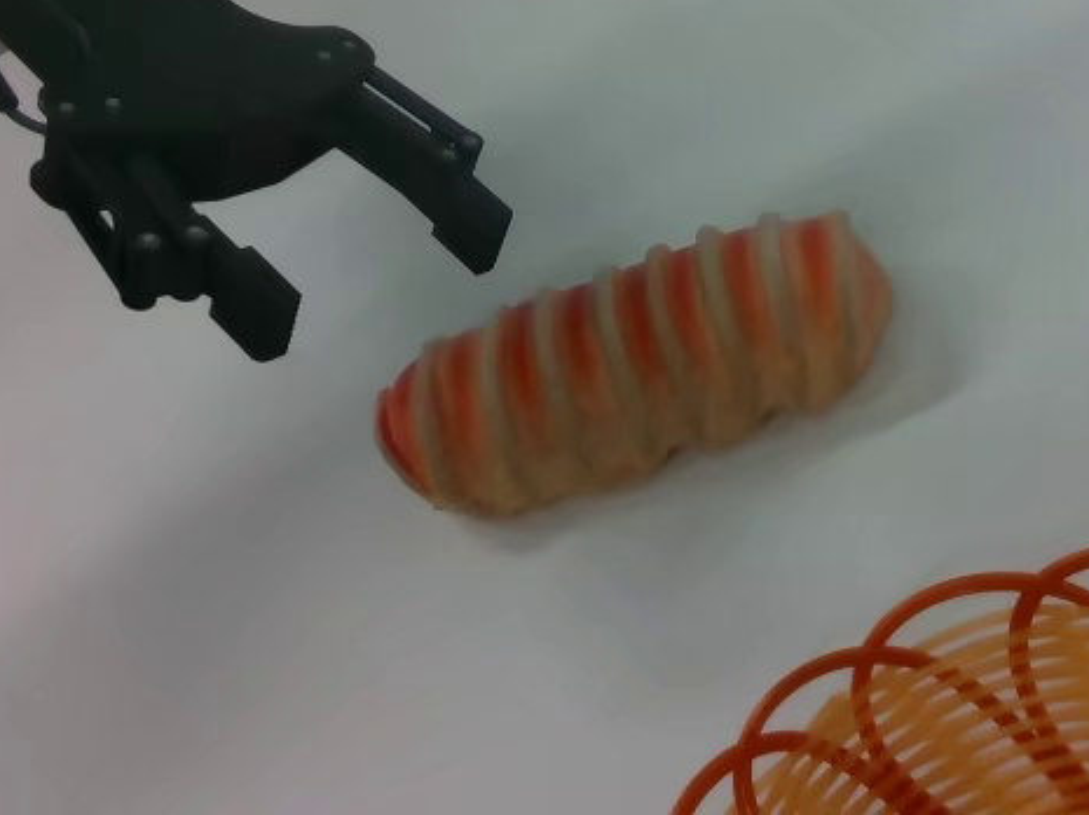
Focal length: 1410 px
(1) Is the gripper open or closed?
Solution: The gripper is open.
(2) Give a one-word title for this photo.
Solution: Bread
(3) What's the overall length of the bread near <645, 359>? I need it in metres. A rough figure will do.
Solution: 0.14 meters
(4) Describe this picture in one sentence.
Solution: A black robot gripper is near a ridged, red-and-tan item that looks like a bread roll on a plain pale surface, with part of an orange woven basket in the corner.
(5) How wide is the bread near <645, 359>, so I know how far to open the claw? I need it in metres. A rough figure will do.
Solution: 0.05 meters
